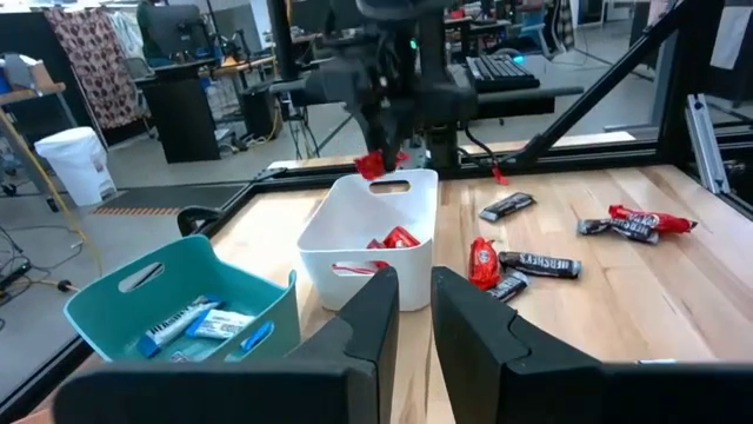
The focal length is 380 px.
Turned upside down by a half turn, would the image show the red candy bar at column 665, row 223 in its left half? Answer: Yes.
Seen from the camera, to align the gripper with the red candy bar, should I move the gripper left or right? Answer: Right.
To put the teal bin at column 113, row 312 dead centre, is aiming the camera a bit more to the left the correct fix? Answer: Yes.
